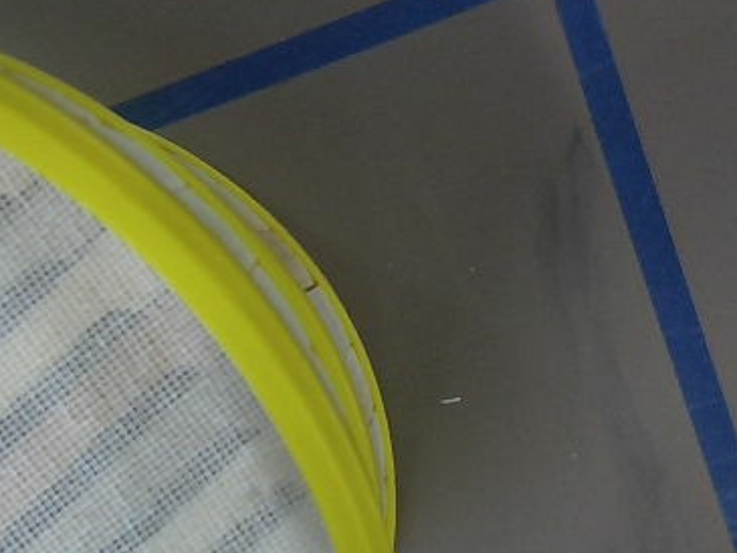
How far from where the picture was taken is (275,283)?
13.6cm

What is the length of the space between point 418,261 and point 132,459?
0.112 m

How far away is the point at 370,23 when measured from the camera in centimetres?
25.2

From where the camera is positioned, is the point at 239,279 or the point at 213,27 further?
the point at 213,27

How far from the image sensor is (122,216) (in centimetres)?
11.6

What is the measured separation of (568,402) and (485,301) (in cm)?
3.5

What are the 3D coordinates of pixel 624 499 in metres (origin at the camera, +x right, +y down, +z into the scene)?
(0.069, 0.061, 0.255)

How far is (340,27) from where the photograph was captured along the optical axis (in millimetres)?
252

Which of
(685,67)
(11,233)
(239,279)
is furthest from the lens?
(685,67)

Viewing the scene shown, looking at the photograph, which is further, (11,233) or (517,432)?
(517,432)

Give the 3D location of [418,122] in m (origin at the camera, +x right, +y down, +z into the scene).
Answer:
(0.013, -0.041, 0.253)

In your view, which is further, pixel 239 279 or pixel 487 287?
pixel 487 287

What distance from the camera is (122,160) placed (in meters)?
0.117

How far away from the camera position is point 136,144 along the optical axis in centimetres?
12.9

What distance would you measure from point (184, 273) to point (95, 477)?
0.217ft

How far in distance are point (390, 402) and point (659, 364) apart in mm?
72

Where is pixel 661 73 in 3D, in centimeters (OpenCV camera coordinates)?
(7.6, -5.3, 25.0)

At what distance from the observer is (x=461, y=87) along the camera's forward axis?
0.252 m

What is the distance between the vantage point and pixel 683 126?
0.822 ft

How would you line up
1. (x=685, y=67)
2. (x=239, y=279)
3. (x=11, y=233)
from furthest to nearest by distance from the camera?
(x=685, y=67), (x=11, y=233), (x=239, y=279)

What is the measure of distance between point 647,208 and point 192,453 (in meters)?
0.146

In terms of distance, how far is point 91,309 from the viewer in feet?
0.525

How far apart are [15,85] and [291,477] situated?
7.9cm
